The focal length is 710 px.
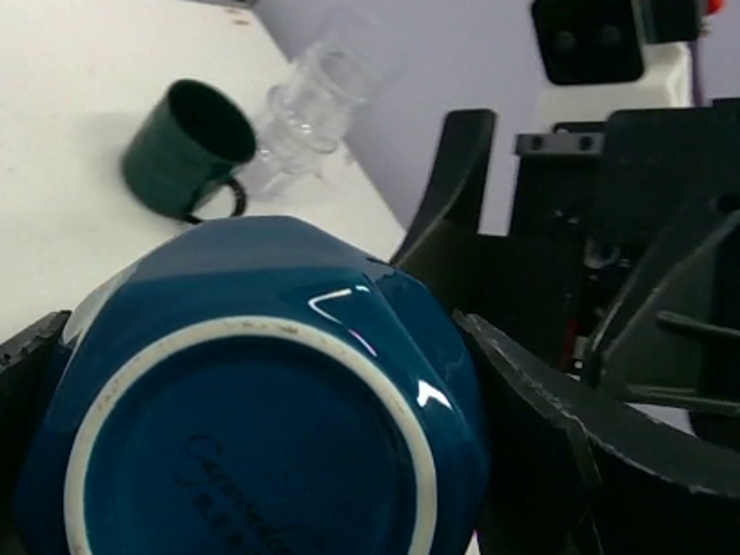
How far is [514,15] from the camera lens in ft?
2.631

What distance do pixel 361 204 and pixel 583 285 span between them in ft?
1.860

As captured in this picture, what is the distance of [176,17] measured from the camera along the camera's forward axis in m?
0.762

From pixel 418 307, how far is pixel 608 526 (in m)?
0.045

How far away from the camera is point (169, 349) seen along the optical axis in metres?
0.083

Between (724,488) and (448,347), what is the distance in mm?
46

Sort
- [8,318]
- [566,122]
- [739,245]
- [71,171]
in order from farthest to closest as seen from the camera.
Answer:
[71,171], [8,318], [566,122], [739,245]

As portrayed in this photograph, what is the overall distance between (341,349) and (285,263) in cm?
1.7

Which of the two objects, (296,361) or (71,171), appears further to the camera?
(71,171)

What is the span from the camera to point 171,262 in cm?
9.9

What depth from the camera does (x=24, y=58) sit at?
56.0 centimetres

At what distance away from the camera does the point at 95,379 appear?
8.4 cm

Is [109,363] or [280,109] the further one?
[280,109]

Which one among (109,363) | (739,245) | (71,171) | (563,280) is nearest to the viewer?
(109,363)

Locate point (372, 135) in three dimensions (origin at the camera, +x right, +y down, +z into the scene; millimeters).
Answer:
(2, -186, 921)

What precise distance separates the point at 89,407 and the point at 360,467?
0.034 m

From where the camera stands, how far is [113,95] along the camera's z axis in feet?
2.018

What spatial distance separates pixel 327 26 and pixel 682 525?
595mm

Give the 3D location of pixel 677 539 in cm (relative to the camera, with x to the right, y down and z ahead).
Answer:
(2.5, 2.2, 6.2)

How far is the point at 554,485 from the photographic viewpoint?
3.19 inches

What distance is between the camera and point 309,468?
8.8cm

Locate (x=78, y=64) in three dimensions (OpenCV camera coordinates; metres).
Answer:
(-0.262, -0.192, 0.604)
